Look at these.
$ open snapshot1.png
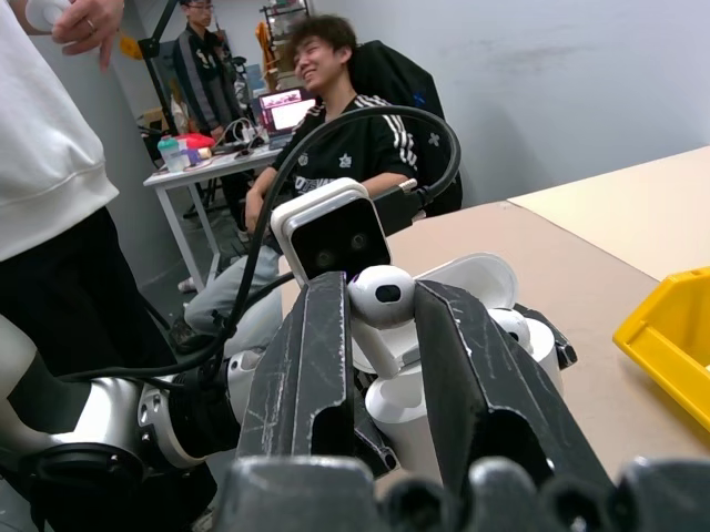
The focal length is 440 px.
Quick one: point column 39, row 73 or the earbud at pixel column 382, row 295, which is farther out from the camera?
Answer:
Point column 39, row 73.
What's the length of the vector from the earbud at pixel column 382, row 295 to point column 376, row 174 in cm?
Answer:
105.5 cm.
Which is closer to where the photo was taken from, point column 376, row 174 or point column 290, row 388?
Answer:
Point column 290, row 388.
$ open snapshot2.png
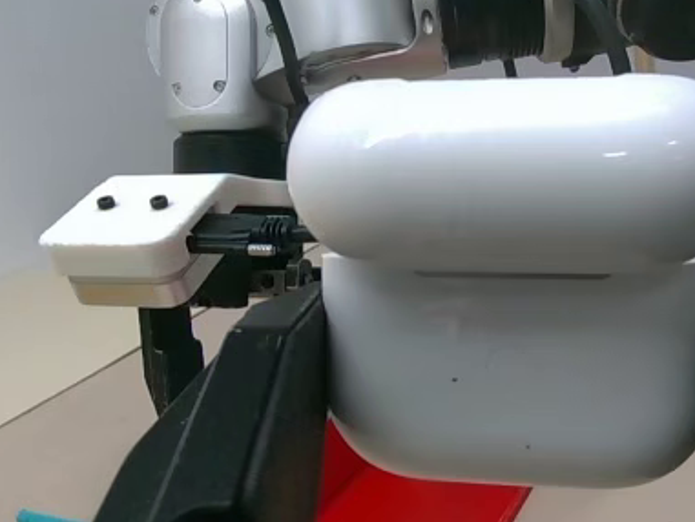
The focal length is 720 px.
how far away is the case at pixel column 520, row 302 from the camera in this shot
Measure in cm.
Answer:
8.4 cm.
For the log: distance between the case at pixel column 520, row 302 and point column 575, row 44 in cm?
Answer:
23.2 cm.
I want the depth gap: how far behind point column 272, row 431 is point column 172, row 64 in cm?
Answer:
21.4 cm.
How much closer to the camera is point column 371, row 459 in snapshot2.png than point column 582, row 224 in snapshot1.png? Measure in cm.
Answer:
50.2 cm.
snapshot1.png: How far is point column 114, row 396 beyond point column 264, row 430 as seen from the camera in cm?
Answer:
22.9 cm.
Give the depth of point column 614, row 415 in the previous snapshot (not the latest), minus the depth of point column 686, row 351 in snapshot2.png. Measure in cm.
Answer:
22.1 cm.
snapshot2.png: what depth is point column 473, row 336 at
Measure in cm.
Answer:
8.6 cm.
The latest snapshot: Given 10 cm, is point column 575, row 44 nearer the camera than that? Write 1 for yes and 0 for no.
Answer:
0
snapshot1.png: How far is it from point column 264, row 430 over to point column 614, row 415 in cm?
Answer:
32.3 cm.
